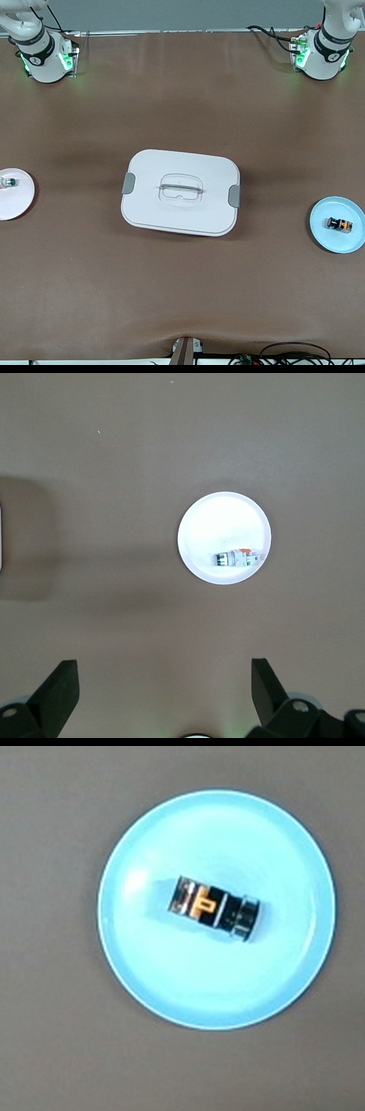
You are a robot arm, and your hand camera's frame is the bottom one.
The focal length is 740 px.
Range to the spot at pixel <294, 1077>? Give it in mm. 598mm.
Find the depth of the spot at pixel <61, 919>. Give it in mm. 602mm.
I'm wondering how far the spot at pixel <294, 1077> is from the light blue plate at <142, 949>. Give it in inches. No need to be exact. 6in.
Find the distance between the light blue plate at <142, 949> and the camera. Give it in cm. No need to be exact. 60cm.
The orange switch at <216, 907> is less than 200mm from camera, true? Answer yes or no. No.
